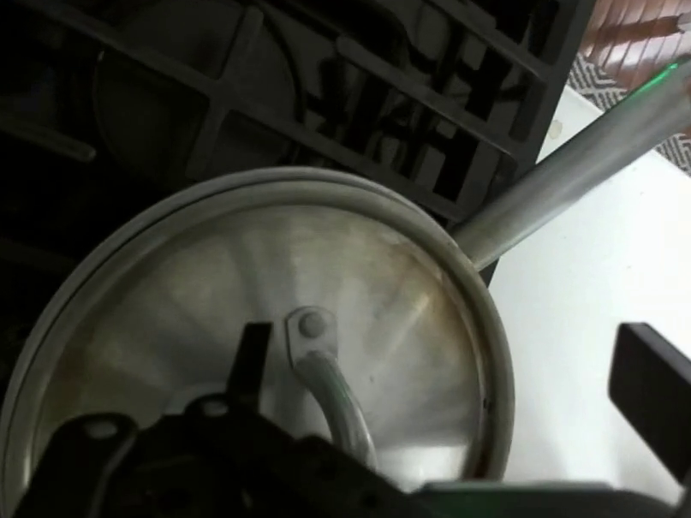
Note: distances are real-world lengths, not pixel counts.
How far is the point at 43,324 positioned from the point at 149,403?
0.042 metres

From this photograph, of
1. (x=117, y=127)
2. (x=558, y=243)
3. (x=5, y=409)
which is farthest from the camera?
(x=558, y=243)

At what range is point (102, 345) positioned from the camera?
0.201 metres

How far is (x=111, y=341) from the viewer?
0.662 ft

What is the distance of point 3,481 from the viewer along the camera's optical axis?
0.628ft

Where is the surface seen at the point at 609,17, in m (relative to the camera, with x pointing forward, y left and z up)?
(1.790, -0.732, 0.672)

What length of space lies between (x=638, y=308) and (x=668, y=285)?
3.7 cm

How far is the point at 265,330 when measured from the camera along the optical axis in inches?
5.89

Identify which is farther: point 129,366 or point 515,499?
point 129,366

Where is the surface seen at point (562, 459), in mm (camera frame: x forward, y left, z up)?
(501, -171, -159)

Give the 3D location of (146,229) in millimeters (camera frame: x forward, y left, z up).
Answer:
(199, 64, 9)

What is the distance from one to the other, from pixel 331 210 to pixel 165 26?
16.6cm

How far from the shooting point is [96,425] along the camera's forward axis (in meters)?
0.104

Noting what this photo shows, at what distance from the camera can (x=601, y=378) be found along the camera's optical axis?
1.668 ft

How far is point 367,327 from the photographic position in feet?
0.755

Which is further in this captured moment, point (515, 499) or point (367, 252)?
point (367, 252)

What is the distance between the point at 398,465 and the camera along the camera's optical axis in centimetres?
24.2

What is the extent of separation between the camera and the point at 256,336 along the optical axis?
146mm

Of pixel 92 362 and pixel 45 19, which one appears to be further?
pixel 45 19

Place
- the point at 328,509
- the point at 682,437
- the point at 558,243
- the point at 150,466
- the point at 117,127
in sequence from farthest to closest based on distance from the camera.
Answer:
the point at 558,243
the point at 117,127
the point at 682,437
the point at 150,466
the point at 328,509

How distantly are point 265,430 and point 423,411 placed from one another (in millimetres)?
149

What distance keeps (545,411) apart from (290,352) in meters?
0.335

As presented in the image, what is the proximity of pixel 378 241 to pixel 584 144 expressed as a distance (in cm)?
11.0
